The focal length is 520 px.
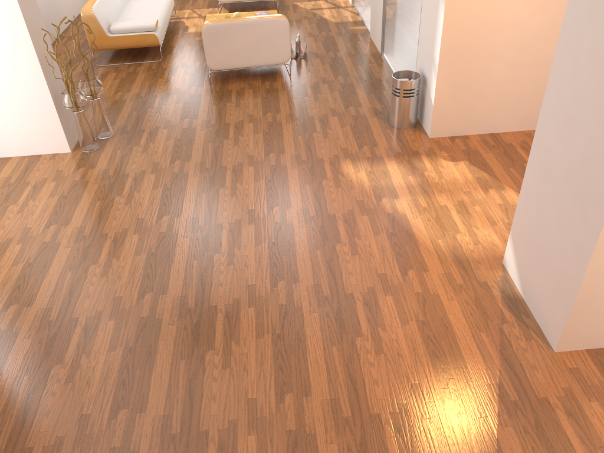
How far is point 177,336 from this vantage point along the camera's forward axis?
2881mm

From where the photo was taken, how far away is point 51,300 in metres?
3.15

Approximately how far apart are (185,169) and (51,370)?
202cm

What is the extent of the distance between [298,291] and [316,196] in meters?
1.01

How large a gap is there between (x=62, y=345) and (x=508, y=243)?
2.62 m

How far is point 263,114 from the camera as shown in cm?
507

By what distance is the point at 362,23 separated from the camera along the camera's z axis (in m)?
7.25

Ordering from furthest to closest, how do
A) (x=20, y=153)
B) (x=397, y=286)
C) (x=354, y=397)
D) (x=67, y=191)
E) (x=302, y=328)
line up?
1. (x=20, y=153)
2. (x=67, y=191)
3. (x=397, y=286)
4. (x=302, y=328)
5. (x=354, y=397)

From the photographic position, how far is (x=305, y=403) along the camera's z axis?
8.23 feet

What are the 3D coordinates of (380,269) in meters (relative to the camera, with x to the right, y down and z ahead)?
(0.48, 0.27, 3.24)

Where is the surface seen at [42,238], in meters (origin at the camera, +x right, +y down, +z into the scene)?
(-1.81, 0.08, 3.65)

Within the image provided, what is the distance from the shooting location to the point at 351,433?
2.38m

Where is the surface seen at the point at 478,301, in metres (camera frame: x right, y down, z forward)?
(1.01, 0.43, 2.99)

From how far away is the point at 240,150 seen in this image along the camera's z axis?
4.52 m

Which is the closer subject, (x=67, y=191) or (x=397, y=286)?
(x=397, y=286)

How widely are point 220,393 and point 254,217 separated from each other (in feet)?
4.78

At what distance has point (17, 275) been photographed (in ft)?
11.0

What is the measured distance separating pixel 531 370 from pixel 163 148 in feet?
11.2

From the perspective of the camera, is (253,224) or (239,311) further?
(253,224)

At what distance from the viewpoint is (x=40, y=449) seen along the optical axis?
7.81 feet

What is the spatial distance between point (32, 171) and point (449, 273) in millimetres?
3473

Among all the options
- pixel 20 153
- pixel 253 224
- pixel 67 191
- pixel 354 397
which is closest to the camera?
pixel 354 397
